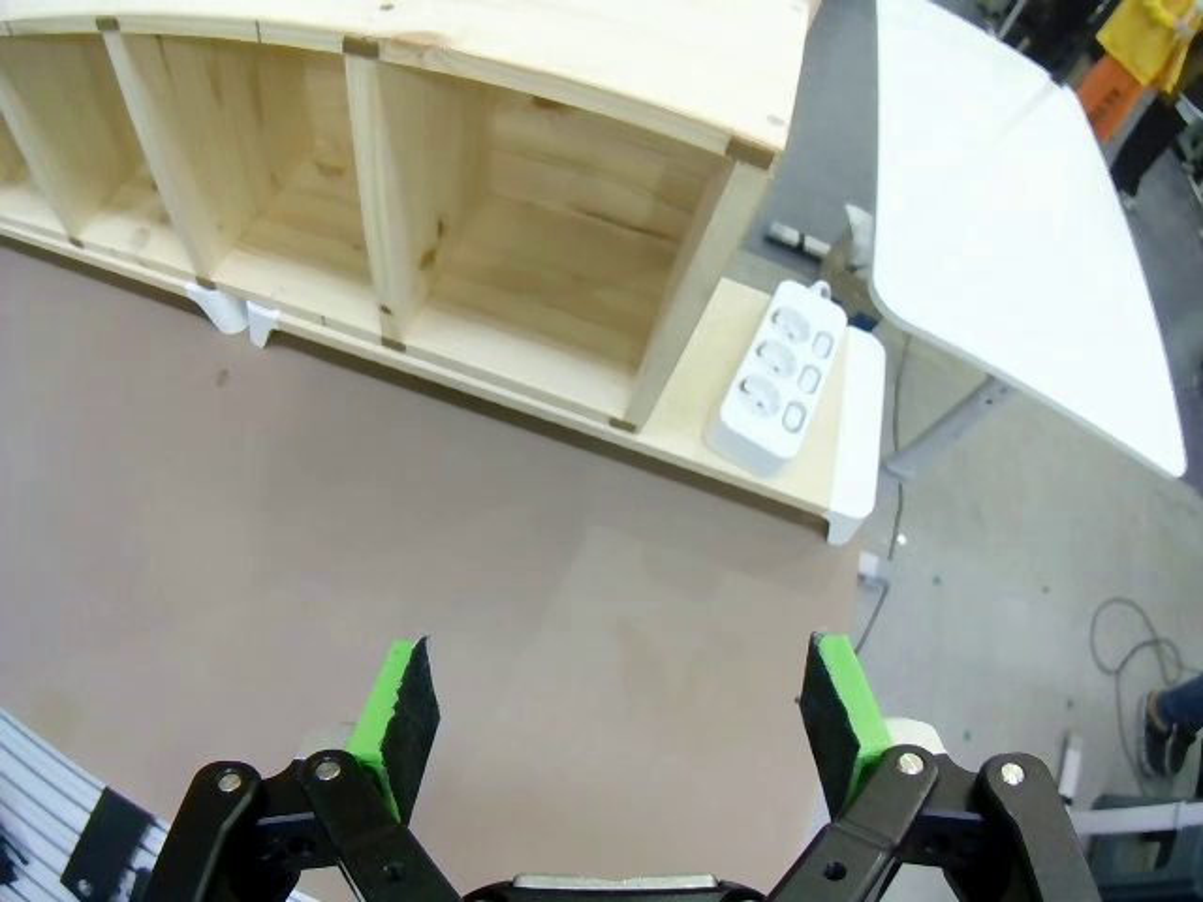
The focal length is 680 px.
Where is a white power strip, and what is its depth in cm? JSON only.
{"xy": [758, 431], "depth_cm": 50.1}
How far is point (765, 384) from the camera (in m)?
0.525
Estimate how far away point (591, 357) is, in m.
0.531
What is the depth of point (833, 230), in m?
2.009
